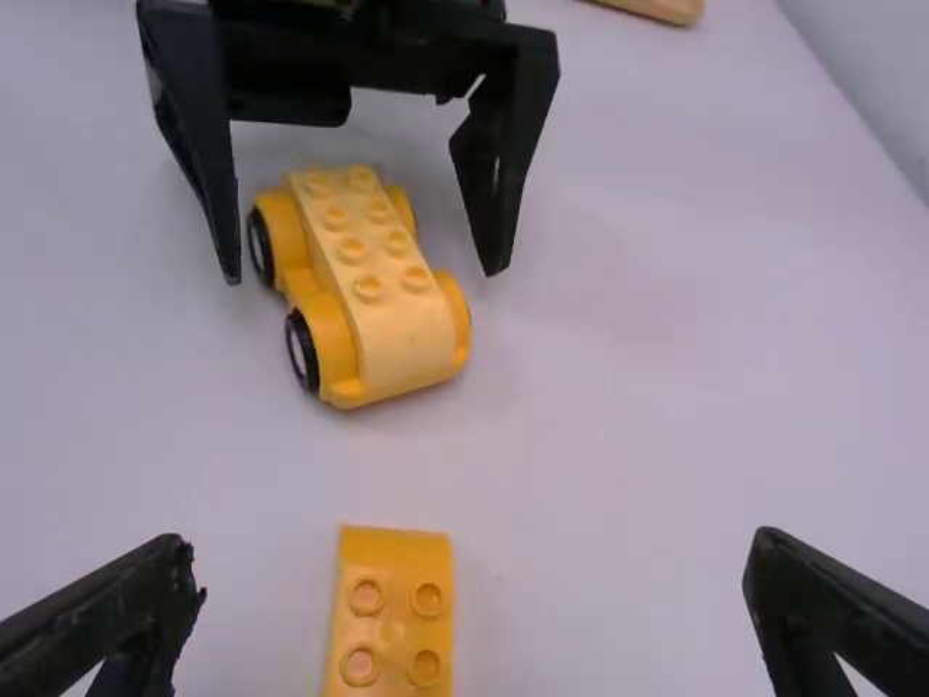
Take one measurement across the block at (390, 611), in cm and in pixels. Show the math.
Real size ≈ 3.2 cm
Endpoints: (331, 611), (453, 613)
Size in the image = √((453 - 331)² + (613 - 611)²) = 122 px
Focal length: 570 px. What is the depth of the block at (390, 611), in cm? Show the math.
Depth = focal length · real size / size in the image = 570 · 3.2 / 122 = 15.0 cm
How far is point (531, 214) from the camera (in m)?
0.285
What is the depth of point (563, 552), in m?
0.192
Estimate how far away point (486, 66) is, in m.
0.213
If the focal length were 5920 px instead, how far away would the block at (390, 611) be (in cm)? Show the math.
Depth = focal length · real size / size in the image = 5920 · 3.2 / 122 = 155.3 cm
